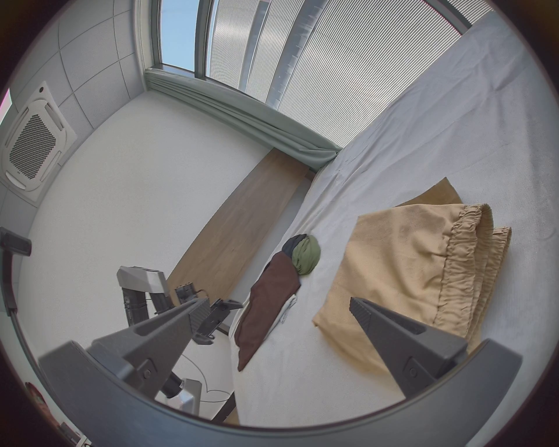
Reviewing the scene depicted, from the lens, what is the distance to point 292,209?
1.179 meters

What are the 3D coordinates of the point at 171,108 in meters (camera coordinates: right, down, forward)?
(-1.187, -1.269, 1.187)

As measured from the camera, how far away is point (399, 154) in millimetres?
319

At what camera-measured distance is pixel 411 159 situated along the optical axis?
261mm

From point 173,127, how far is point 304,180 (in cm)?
138.6

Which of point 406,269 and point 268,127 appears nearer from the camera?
point 406,269

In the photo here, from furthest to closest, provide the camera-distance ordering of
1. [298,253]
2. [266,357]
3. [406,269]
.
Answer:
[298,253] > [266,357] > [406,269]

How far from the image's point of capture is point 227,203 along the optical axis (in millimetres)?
1049

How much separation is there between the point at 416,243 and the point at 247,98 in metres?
1.423

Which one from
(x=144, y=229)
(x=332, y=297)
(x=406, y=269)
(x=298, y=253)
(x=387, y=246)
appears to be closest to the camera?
(x=406, y=269)

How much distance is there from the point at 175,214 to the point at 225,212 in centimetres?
36.7

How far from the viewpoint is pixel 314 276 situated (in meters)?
0.388

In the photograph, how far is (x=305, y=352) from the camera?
9.03 inches

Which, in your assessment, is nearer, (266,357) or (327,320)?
(327,320)

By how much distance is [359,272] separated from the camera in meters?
0.189

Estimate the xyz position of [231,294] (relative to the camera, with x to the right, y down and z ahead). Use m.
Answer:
(-0.304, 0.454, 0.895)

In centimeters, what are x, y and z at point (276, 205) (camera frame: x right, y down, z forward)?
(-1.5, -14.5, 114.8)

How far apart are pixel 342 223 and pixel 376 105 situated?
0.928m

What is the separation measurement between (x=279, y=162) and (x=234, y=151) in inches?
16.39

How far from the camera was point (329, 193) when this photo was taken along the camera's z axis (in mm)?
671

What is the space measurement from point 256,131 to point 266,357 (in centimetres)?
145.8

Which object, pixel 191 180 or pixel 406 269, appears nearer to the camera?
pixel 406 269

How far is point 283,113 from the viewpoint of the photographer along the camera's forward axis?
1056 millimetres
